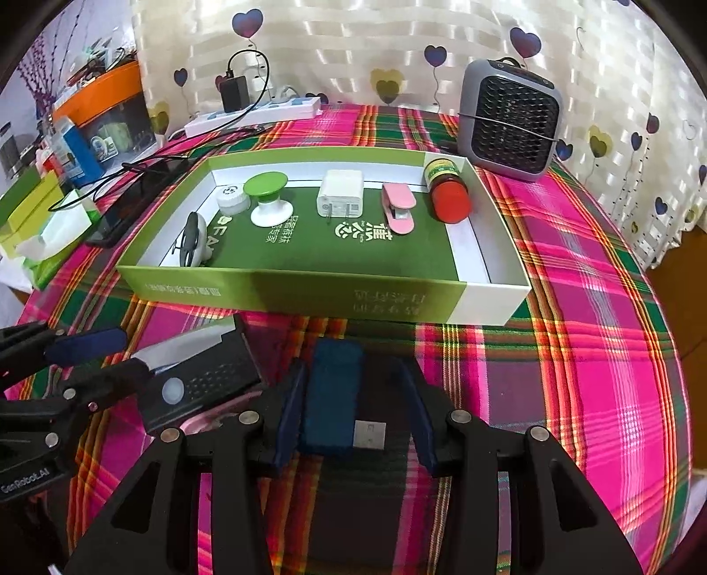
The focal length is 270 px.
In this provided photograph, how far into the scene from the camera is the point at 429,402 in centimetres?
8.6

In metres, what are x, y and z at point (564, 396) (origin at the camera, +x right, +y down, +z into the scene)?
(0.119, 0.056, 0.110)

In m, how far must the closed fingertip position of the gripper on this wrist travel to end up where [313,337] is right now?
0.027

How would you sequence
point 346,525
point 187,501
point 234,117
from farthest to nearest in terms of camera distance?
point 234,117
point 346,525
point 187,501

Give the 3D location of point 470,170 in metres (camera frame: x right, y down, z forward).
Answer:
(0.095, -0.101, 0.187)

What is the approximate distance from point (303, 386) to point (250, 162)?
20.5 centimetres

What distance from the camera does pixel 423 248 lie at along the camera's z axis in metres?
0.174

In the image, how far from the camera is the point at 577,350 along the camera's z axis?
0.125 m

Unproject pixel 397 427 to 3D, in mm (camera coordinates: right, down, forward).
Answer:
(21, 58, 110)

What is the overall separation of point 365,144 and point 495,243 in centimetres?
21.2

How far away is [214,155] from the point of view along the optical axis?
0.969 feet

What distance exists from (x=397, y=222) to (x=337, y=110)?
35.8 cm

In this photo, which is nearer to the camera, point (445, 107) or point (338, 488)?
point (338, 488)

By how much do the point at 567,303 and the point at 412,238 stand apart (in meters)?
0.124

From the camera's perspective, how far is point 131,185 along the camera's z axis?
25.3 centimetres

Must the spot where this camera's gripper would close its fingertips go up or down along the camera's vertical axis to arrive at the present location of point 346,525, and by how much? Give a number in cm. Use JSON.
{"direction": "down", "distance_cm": 5.8}

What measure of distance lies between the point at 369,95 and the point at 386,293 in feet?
1.563

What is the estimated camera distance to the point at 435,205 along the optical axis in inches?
7.19

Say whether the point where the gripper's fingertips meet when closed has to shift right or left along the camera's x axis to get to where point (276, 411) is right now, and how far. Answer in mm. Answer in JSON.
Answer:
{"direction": "left", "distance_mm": 26}

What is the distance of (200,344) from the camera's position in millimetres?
122

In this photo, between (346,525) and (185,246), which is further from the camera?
(185,246)

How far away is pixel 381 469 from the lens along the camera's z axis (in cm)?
9.8

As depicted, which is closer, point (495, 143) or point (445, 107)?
point (495, 143)

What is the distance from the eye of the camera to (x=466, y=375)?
123 mm

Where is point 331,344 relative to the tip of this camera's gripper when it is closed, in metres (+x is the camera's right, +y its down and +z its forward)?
(-0.010, -0.015, -0.009)

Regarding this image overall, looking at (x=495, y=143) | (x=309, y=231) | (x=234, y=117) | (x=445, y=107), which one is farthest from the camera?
(x=445, y=107)

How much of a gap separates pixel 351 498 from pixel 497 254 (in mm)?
153
